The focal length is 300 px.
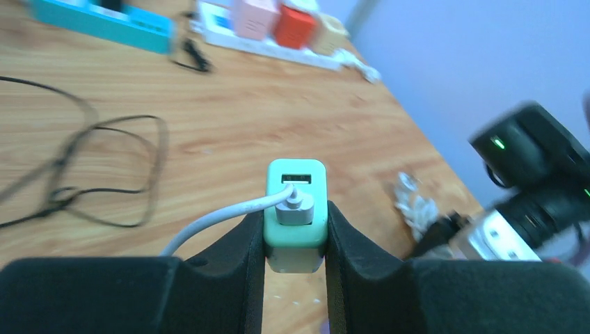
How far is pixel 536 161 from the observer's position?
0.283m

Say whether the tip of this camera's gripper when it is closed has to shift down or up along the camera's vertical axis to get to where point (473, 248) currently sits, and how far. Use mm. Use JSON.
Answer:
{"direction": "down", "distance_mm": 43}

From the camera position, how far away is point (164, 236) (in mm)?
290

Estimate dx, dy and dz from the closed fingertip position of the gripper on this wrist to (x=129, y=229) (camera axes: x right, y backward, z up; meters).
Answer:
(-0.159, -0.129, -0.037)

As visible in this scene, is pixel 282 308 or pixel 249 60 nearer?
pixel 282 308

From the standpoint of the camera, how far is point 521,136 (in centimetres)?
28.7

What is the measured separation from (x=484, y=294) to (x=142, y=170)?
343 millimetres

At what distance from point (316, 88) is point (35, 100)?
425 mm

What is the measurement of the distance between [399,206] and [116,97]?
43.0cm

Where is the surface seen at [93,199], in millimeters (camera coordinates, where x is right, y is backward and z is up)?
(-194, -279, -27)

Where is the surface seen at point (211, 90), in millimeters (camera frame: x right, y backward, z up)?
(-131, -443, 118)

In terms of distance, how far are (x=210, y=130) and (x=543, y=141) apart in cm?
36.9

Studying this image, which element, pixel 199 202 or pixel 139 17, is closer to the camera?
pixel 199 202

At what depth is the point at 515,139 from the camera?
28.8cm

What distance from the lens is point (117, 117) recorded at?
0.341m

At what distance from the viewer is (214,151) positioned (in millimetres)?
380

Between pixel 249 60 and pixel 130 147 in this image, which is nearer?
pixel 130 147

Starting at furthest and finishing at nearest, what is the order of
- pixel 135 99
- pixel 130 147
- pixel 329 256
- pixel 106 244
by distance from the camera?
pixel 135 99
pixel 130 147
pixel 106 244
pixel 329 256

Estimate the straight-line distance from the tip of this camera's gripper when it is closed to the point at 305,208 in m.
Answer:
0.041

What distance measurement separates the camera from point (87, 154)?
11.82 inches

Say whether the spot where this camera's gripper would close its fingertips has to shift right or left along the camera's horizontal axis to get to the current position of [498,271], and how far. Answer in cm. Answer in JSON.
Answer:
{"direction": "right", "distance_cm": 2.3}

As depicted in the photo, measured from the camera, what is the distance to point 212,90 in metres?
0.443

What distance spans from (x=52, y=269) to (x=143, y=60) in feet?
1.485

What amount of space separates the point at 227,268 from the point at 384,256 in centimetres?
4.2

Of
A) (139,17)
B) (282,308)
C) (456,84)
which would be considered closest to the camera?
(282,308)

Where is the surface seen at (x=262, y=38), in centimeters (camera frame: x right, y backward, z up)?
(-6.7, -53.1, 23.3)

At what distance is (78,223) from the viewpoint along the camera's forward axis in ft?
0.858
